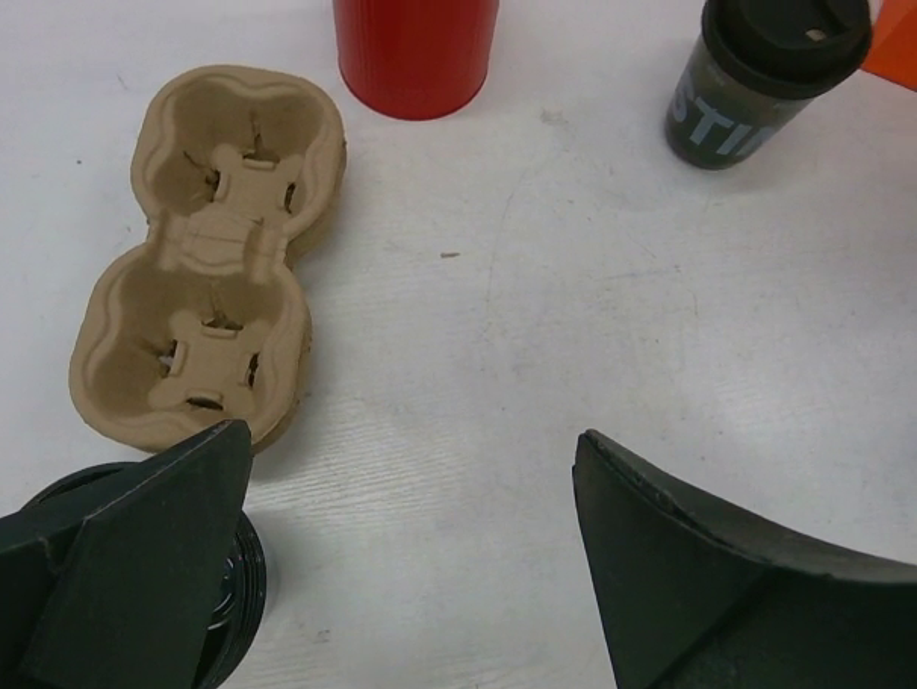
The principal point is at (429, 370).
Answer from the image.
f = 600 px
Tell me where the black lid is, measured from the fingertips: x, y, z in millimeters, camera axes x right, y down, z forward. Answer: (188, -181, 151)
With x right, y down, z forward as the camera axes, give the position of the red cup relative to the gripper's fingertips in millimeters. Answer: (-4, -205, 204)
